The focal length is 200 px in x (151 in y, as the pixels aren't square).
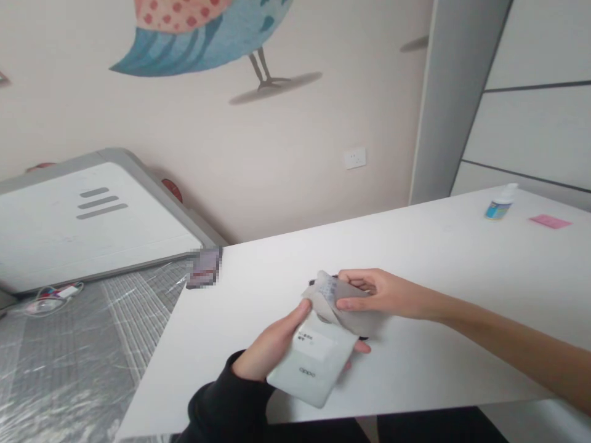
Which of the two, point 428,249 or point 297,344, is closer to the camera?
point 297,344

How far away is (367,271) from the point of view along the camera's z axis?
0.260 metres

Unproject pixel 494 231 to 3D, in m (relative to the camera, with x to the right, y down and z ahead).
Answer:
(0.411, 0.027, 0.417)

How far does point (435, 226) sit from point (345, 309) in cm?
36.5

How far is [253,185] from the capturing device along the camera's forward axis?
2.694ft

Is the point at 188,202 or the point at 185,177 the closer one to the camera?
the point at 185,177

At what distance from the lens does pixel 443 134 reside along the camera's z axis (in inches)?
27.09

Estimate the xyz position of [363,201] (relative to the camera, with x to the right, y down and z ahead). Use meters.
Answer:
(0.336, -0.128, 0.978)

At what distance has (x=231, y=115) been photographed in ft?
2.103

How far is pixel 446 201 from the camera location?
47.1 centimetres

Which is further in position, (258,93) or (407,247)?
(258,93)

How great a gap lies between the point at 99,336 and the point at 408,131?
1471 mm

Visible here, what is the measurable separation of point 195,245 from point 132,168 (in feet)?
1.460

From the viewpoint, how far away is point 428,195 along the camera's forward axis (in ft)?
2.944

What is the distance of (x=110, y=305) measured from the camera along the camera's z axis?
29.61 inches

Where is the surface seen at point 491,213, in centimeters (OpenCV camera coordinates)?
(41.4, -2.1, 42.8)

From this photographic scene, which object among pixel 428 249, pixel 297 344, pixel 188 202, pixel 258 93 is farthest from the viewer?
pixel 188 202

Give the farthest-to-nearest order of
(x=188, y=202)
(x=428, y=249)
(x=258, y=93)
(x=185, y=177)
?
(x=188, y=202) > (x=185, y=177) > (x=258, y=93) > (x=428, y=249)

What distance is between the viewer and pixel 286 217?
3.197 feet

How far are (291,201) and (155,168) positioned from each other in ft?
1.837

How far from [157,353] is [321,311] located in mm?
368

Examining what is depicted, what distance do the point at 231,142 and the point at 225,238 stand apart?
56.9cm

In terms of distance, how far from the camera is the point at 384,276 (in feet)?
0.826
